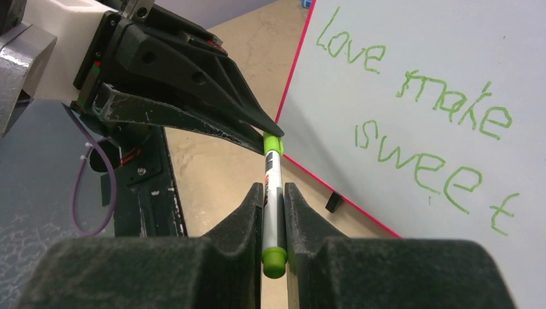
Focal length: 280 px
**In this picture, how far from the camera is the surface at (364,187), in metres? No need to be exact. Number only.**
0.36

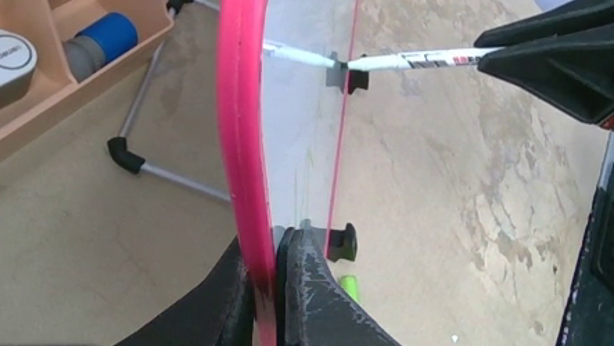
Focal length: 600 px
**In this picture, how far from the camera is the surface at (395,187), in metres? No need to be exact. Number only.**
0.49

